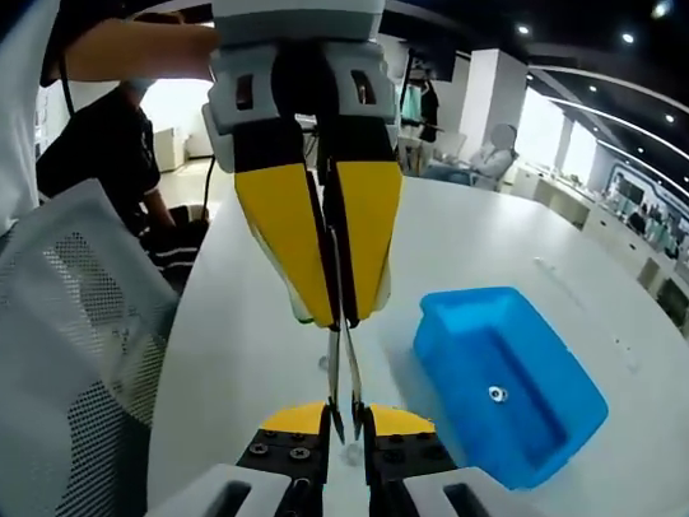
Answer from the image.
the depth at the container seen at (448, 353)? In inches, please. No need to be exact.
7 inches
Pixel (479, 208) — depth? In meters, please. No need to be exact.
0.63 meters
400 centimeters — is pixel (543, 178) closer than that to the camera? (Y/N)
Y
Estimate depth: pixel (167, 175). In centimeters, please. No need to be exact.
307 centimeters
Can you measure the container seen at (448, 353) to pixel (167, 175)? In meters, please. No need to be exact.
4.06 meters
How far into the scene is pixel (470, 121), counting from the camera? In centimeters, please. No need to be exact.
348 centimeters
